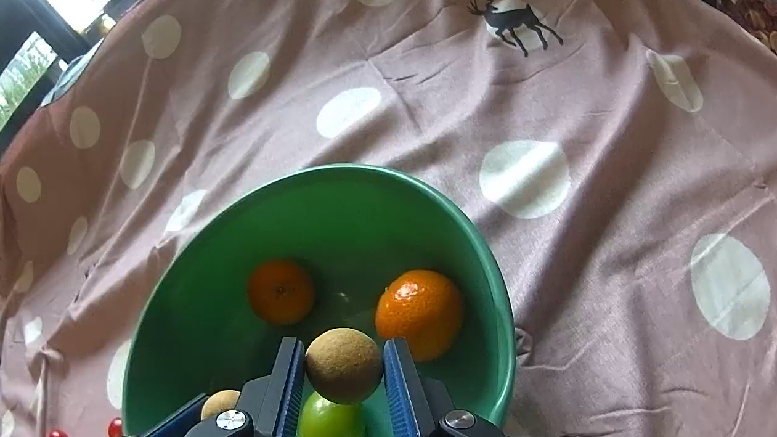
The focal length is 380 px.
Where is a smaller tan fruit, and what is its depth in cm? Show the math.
Pixel: (344, 366)
Edge pixels: (344, 328), (344, 404)
Span in pixels = 404 − 328 = 76 px
Physical span ≈ 2.5 cm
Depth = focal length × physical span ÷ span in pixels = 380 × 2.5 ÷ 76 = 12.5 cm
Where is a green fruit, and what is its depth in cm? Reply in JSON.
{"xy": [331, 430], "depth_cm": 17.0}
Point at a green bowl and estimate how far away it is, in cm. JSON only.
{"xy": [358, 224], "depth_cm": 21.3}
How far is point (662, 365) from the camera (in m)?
0.138
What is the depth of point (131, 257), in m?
0.382
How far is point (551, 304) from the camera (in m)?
0.182
